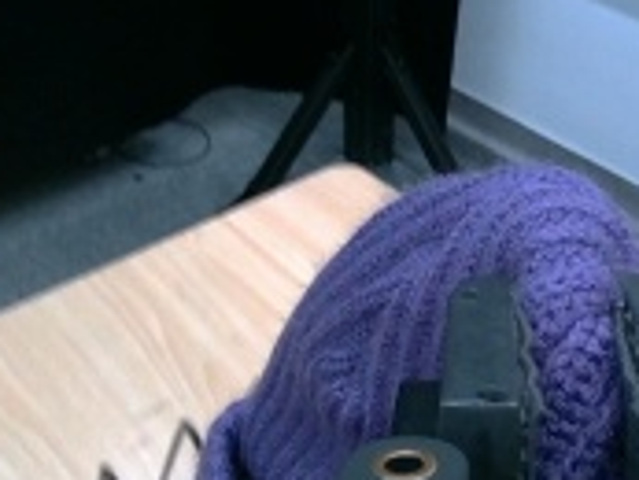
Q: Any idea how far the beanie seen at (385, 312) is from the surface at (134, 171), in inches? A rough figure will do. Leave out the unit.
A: 70
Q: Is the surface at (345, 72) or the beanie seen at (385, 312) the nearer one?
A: beanie seen at (385, 312)
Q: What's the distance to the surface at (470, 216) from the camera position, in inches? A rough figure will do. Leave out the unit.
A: 5
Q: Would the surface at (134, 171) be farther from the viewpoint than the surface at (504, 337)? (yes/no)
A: yes
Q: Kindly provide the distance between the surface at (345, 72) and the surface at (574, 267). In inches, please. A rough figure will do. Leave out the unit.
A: 63
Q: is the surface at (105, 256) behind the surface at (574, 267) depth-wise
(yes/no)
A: yes
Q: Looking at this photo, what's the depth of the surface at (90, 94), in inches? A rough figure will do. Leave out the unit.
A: 67
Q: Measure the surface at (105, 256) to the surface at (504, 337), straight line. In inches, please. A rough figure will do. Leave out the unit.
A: 63
